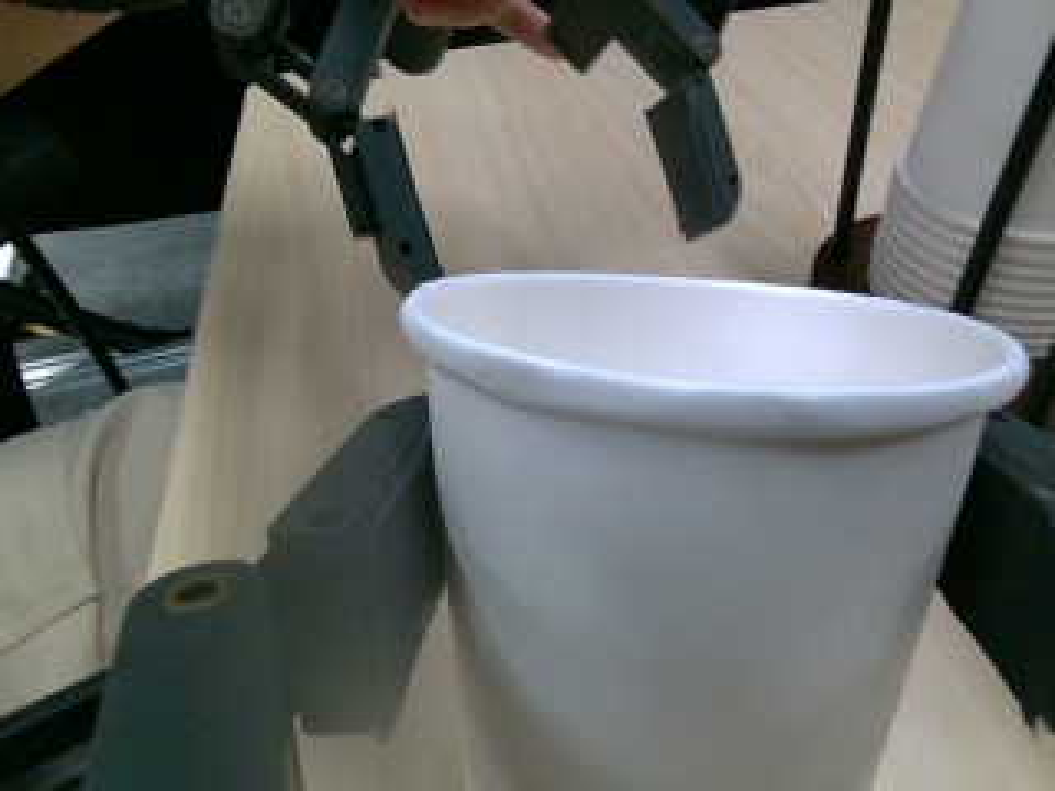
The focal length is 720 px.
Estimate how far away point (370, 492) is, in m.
0.071
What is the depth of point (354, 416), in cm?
23.1
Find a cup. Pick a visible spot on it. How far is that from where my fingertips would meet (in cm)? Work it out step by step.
Where the fingertips would meet: pixel (675, 436), depth ≈ 11.2 cm
Cup: pixel (703, 436), depth ≈ 5.4 cm
Ahead = object depth − fingertip depth = 5.4 − 11.2 = -5.8 cm
Right of the fingertips ≈ -0.2 cm
Down from the fingertips ≈ -0.3 cm
Total distance = √(ahead² + right² + down²) = √((-5.8)² + (-0.2)² + (-0.3)²) = 5.8 cm
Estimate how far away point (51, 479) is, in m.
0.275
